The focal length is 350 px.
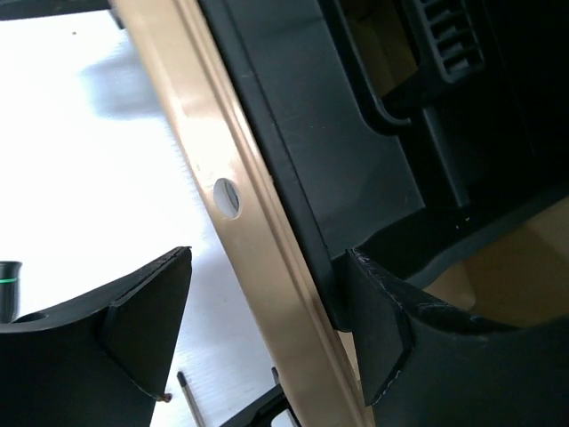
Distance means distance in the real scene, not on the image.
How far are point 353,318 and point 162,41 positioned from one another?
121 mm

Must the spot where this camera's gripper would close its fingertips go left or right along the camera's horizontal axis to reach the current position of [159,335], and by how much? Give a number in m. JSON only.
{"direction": "left", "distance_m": 0.033}

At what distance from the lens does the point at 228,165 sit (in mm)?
128

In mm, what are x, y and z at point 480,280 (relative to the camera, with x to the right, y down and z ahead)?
(167, 53, 286)

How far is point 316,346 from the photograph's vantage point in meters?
0.133

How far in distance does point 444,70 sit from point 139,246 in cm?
24.2

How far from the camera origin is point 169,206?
0.937 ft

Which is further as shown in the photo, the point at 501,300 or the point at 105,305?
the point at 501,300

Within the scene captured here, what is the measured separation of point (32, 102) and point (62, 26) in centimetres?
6.4

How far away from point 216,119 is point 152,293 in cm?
6.4

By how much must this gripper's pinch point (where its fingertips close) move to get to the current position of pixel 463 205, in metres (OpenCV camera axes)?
(0.115, -0.024, 0.055)

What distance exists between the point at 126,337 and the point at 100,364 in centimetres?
1.3

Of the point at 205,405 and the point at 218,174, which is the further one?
the point at 205,405

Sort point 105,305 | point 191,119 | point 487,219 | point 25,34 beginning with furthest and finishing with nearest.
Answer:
1. point 25,34
2. point 487,219
3. point 191,119
4. point 105,305

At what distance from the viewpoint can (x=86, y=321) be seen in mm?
72

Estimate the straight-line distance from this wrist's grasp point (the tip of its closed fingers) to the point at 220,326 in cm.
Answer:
17.1

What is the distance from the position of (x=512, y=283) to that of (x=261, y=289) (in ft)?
0.746

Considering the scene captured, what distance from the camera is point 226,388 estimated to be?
0.298m

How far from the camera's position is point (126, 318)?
89mm

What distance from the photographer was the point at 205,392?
0.293 metres

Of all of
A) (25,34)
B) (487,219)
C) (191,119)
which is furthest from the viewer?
(25,34)

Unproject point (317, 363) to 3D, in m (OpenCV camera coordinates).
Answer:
(0.015, 0.056, 0.133)

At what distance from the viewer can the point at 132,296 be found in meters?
0.092

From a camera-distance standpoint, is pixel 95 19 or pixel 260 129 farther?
pixel 95 19

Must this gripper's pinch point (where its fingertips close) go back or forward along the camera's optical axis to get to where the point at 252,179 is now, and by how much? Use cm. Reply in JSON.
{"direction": "back", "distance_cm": 2.1}

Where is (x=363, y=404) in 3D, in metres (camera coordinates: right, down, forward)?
(0.034, 0.075, 0.138)

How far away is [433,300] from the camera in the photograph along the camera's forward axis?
0.293 ft
